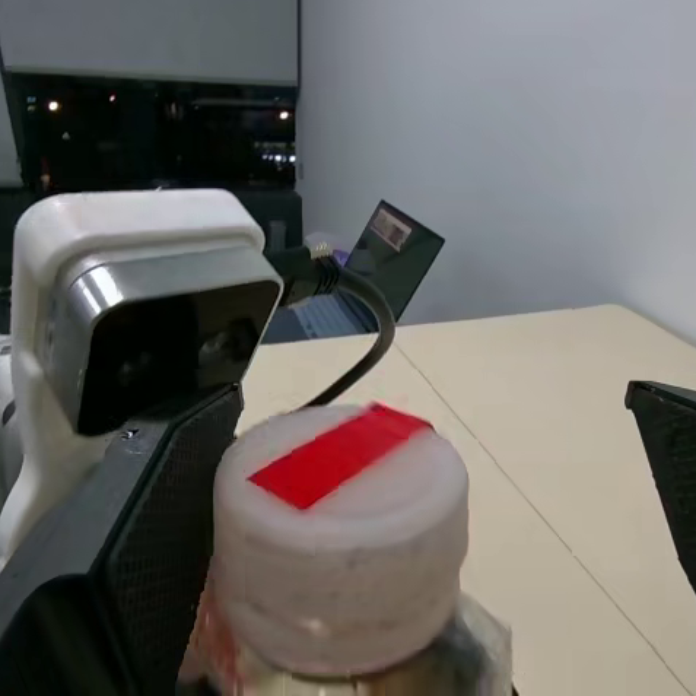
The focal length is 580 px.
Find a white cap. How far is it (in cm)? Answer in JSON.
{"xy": [345, 585], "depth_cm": 7.4}
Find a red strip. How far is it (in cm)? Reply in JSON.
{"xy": [324, 463], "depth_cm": 8.6}
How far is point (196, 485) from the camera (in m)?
0.078
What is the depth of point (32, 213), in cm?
10.0
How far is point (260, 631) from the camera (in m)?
0.080
